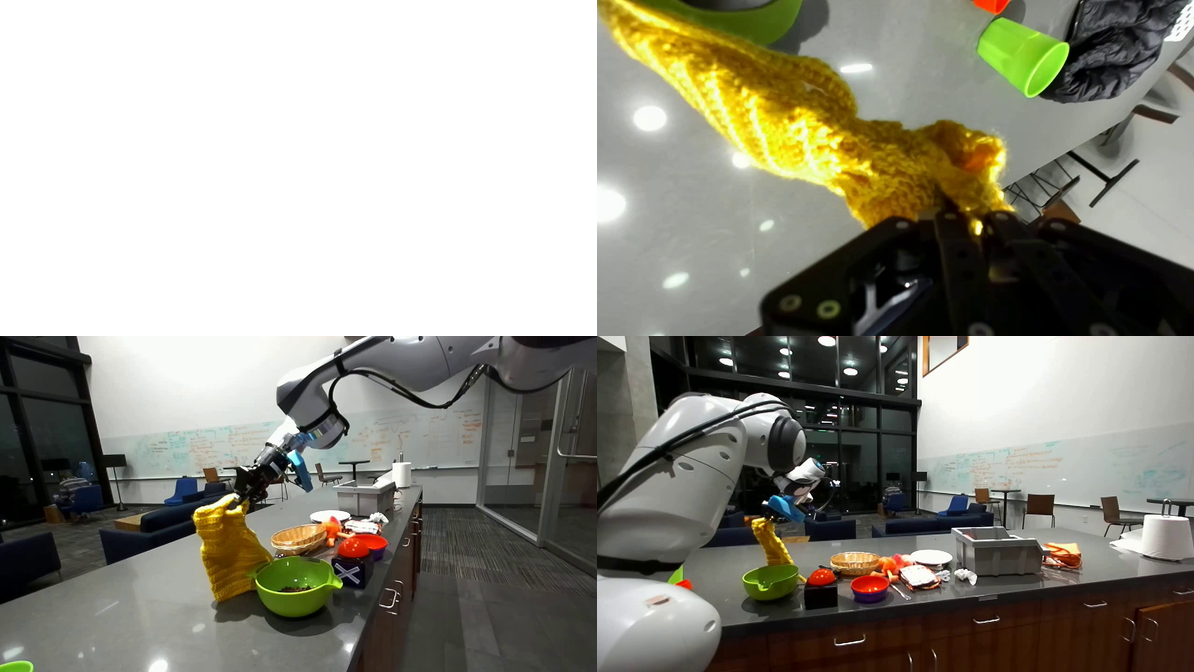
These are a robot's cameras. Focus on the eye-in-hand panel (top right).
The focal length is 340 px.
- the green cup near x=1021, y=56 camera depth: 47.4 cm
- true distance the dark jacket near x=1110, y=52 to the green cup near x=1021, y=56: 39.0 cm
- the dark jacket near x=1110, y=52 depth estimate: 72.7 cm
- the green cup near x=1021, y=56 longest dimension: 12.7 cm
